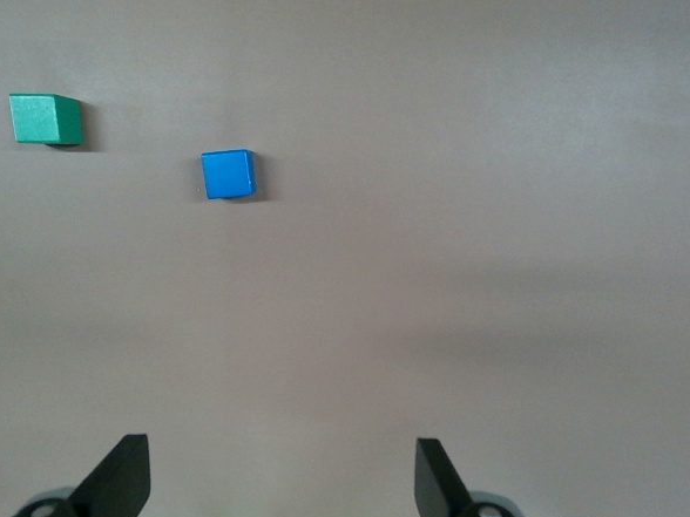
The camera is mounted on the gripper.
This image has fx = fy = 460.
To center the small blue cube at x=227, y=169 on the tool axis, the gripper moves 8.4cm to the left and 14.4cm up.
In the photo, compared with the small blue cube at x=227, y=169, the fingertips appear lower.
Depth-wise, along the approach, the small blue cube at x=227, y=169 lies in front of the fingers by 34.8cm.
